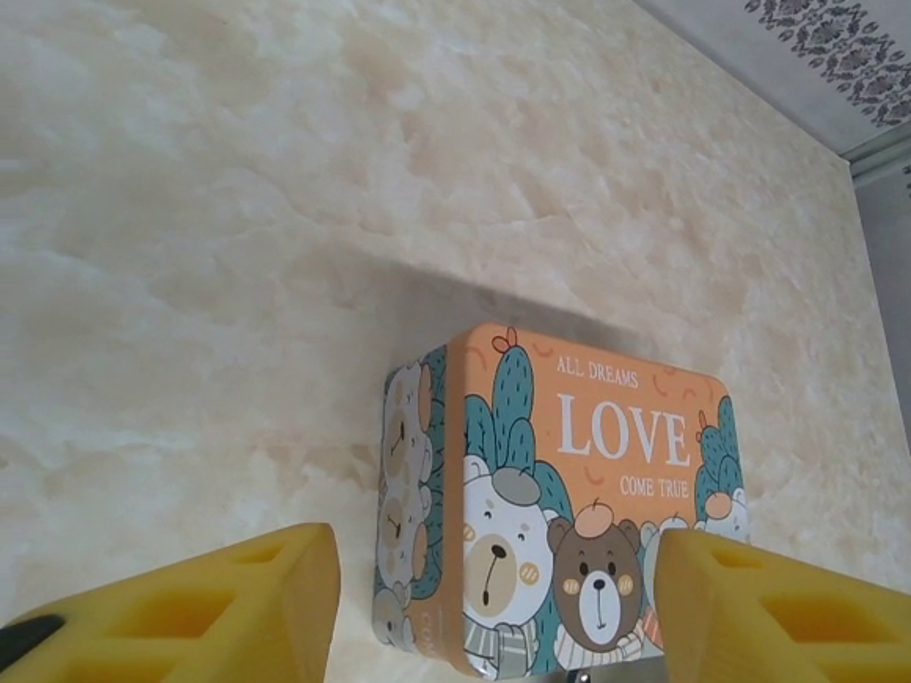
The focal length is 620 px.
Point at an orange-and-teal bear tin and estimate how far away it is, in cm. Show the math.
Position in the image: (542, 457)
Edges: (554, 669), (572, 343)
Apparent size = sqrt((572 - 554)**2 + (669 - 343)**2) = 326 px
True size ~ 12.7 cm
Depth = focal length * true size / apparent size = 620 * 12.7 / 326 = 24.2 cm
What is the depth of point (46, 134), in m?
0.236
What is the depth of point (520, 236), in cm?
37.7
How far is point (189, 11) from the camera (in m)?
0.286
